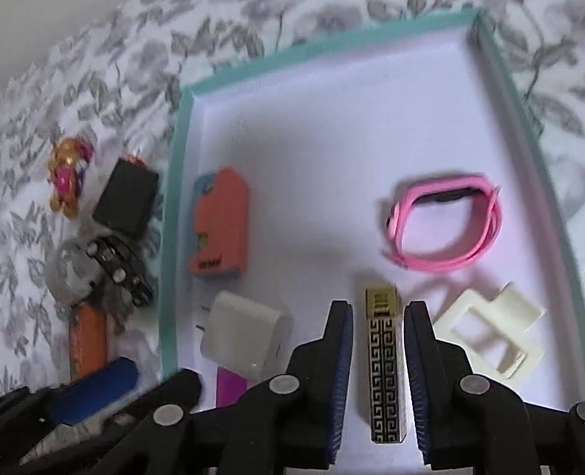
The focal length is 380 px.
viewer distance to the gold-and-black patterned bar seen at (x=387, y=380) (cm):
17.0
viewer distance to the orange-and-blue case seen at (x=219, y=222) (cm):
23.6
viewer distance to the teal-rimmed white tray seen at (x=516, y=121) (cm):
19.0
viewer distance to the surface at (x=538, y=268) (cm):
17.3
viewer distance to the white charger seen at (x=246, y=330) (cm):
19.9
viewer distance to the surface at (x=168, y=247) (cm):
24.2
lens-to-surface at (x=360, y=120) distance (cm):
24.2
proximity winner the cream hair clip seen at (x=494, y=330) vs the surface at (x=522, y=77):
cream hair clip seen at (x=494, y=330)
